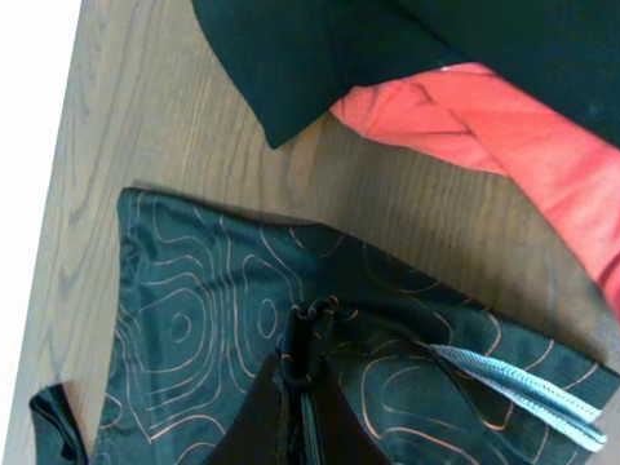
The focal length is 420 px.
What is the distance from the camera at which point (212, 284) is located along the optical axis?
30.7cm

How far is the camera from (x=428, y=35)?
19.6cm

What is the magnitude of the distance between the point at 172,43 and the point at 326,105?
0.589 ft

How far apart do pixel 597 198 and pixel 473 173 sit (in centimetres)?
5.3

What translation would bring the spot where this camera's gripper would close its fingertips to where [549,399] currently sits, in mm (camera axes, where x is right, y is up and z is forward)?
(108, -38, 91)

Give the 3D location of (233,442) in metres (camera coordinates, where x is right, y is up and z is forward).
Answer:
(-0.013, -0.034, 0.068)

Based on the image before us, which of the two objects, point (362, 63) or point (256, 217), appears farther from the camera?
point (256, 217)

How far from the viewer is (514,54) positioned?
0.18 metres

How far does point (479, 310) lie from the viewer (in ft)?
0.66

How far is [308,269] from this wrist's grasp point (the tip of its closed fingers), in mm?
164

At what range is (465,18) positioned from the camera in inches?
7.28

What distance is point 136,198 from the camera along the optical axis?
0.35m

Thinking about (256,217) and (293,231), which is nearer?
(293,231)

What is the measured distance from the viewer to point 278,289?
0.27 meters

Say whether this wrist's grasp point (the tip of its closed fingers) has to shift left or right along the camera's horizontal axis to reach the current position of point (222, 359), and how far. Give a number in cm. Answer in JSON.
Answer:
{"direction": "left", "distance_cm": 5.9}

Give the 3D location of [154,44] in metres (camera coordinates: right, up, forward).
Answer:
(-0.136, 0.163, 0.356)

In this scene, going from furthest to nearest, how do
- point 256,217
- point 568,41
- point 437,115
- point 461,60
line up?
point 256,217 > point 437,115 > point 461,60 > point 568,41

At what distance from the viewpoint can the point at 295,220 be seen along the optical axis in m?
0.27

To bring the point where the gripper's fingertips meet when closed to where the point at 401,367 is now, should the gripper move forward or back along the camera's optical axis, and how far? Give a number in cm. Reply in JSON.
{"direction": "forward", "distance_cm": 12.2}

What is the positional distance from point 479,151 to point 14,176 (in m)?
0.46

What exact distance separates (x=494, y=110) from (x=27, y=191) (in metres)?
0.47

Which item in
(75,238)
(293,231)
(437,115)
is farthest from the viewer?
(75,238)

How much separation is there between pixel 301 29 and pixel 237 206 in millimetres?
125

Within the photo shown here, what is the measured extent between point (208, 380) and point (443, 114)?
0.24m

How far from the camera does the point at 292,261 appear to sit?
0.27m

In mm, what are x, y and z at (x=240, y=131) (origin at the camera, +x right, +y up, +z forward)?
(-50, 73, 299)

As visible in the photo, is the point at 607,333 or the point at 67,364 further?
the point at 67,364
